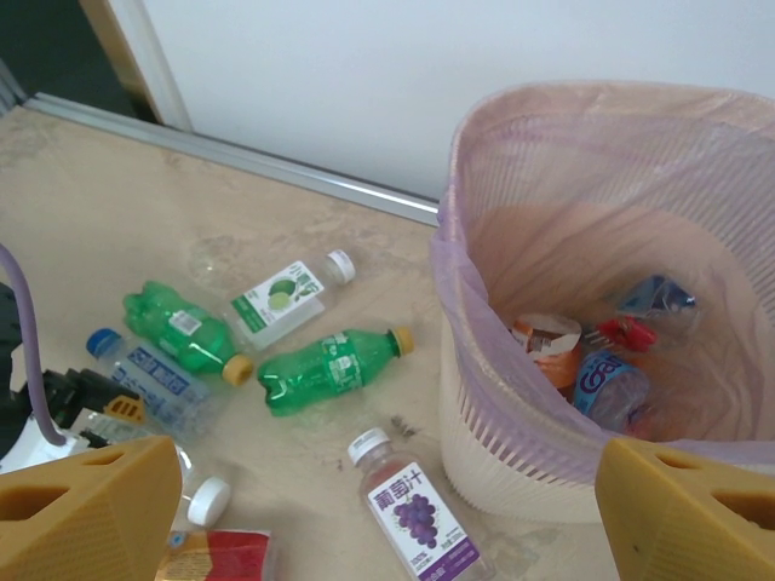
Q1. Is the bin at 484,436 rightward of where the gripper currently is?
(A) No
(B) Yes
A1. (B)

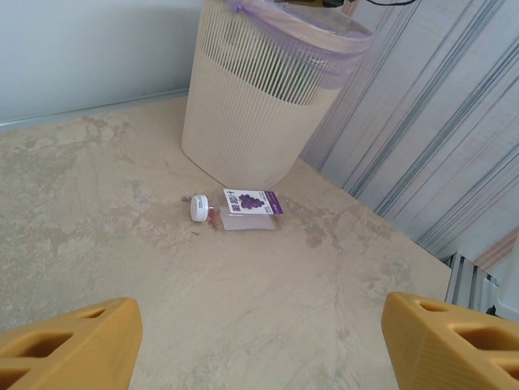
Q2. Is the bin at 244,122 rightward of where the gripper currently is?
(A) No
(B) Yes
A2. (A)

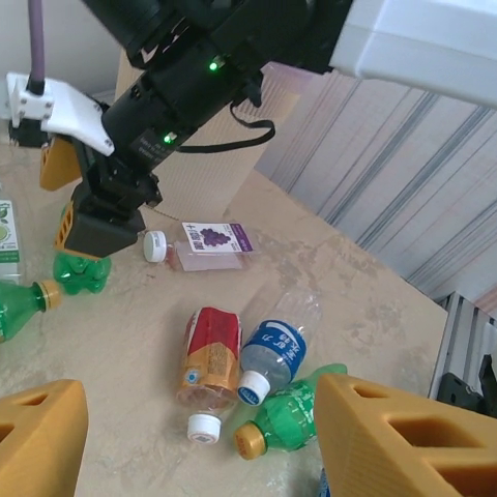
Q3. Is the thin black strap at 255,124 rightward of where the gripper currently is?
(A) Yes
(B) No
A3. (A)

